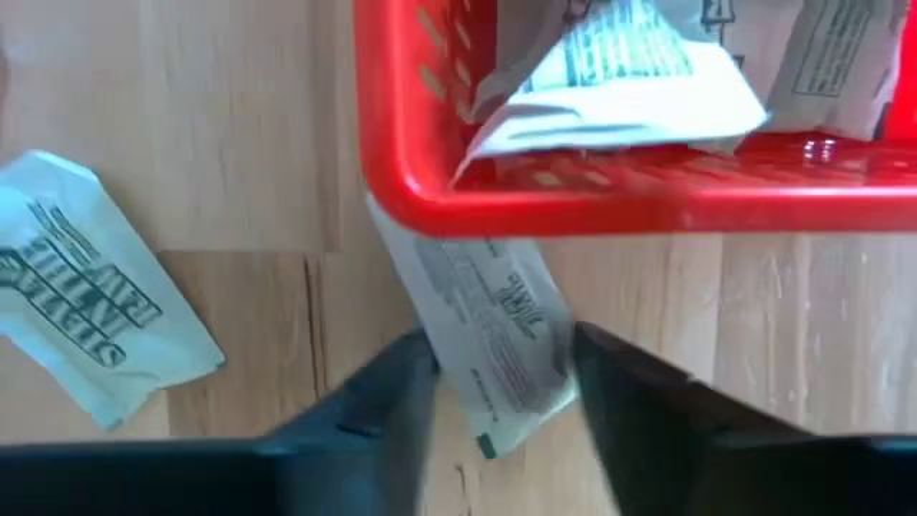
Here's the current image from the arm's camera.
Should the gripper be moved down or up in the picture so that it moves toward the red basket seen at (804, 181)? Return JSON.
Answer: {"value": "up"}
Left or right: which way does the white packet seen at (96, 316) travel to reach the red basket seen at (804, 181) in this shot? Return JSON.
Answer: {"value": "right"}
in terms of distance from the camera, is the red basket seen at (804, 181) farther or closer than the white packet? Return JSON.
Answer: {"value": "closer"}
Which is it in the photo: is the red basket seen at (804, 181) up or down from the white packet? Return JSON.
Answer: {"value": "up"}
